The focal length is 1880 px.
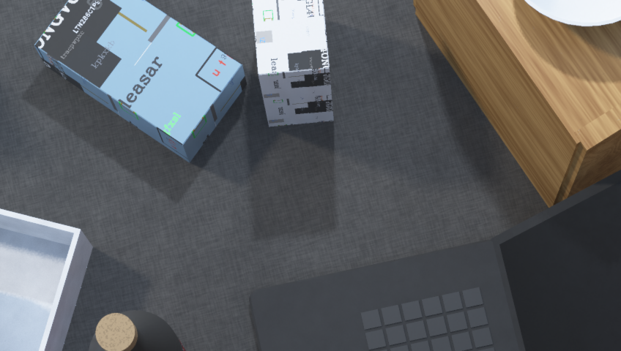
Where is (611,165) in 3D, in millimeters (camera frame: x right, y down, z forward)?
(265, -9, 1657)

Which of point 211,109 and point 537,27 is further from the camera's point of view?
point 211,109

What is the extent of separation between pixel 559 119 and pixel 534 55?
0.06m

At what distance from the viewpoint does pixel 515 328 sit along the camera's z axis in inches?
67.20

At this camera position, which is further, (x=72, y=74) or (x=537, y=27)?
(x=72, y=74)

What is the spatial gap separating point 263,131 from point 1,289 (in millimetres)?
285

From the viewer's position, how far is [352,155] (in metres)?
1.77

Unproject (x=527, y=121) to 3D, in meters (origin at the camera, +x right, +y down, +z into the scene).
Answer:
(0.189, -0.047, 1.630)

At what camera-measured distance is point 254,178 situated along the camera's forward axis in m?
1.76

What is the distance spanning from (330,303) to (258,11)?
283 millimetres

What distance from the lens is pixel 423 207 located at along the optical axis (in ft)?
5.75

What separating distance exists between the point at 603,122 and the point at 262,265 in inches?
14.99

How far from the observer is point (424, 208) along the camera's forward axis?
1.75 meters

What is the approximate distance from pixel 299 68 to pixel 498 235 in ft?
0.84

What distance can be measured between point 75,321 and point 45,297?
3.6 cm

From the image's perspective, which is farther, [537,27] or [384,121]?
[384,121]

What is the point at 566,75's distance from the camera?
1533mm

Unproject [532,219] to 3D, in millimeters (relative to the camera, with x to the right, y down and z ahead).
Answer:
(198, 40, 1676)

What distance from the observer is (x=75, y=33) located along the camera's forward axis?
173.9cm

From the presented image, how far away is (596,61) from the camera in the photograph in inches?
60.43

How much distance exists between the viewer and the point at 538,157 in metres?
1.67
